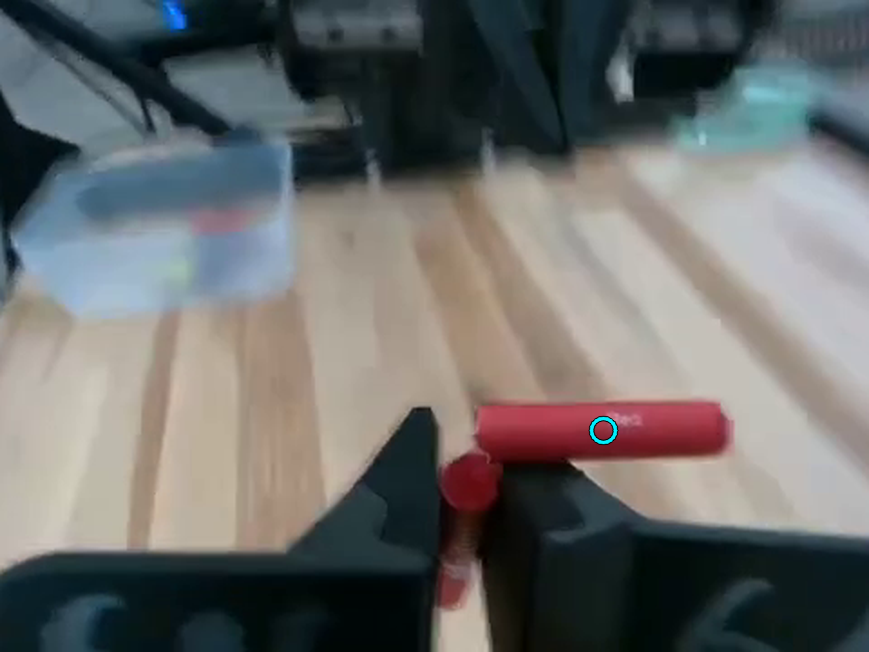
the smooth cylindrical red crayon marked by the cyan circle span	34 millimeters
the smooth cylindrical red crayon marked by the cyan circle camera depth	76 millimeters
